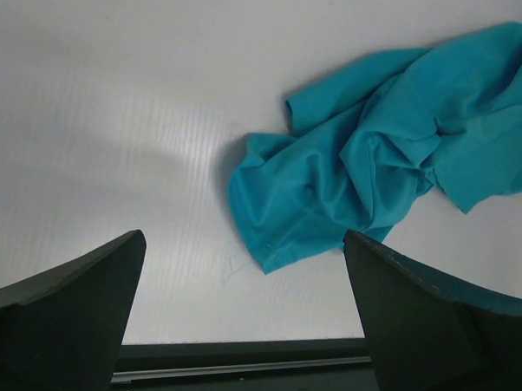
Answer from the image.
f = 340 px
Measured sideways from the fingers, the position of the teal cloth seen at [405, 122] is 0.131 m to the right.
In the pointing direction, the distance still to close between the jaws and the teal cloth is 0.141 m.
